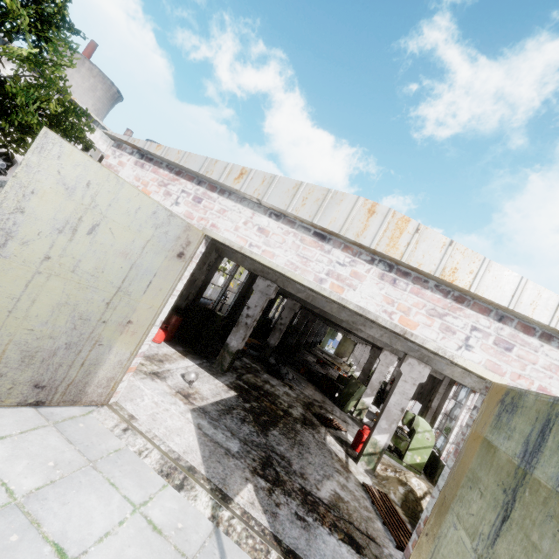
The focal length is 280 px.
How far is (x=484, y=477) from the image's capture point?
10.4 feet

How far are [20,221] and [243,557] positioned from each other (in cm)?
555

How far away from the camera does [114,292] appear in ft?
15.7

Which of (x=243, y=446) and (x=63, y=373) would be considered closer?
(x=63, y=373)

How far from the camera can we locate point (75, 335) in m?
4.56

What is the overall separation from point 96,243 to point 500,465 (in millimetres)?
5944

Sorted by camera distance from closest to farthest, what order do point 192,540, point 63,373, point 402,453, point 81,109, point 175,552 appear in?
1. point 175,552
2. point 192,540
3. point 63,373
4. point 81,109
5. point 402,453

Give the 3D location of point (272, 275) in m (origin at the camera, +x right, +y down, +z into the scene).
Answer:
(-0.26, -0.16, 11.02)

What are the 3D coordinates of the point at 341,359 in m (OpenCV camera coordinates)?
(11.07, 14.17, 49.56)

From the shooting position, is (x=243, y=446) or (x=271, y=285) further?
(x=271, y=285)

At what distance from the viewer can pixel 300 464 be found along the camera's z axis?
23.6ft

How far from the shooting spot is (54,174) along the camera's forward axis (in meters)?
3.68

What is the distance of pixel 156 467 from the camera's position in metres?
4.74

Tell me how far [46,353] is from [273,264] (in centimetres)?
390

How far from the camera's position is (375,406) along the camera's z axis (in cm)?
1994

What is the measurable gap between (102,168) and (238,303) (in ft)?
44.9

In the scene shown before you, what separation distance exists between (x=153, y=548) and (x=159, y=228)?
179 inches

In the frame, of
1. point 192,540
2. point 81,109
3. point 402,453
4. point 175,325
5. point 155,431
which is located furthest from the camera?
point 402,453

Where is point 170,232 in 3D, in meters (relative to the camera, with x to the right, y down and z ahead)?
(-2.00, -0.86, 5.13)

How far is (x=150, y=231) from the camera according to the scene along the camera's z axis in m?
4.86

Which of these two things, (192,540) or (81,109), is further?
(81,109)

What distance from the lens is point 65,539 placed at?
10.3 ft

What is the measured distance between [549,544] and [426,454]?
11.3 m
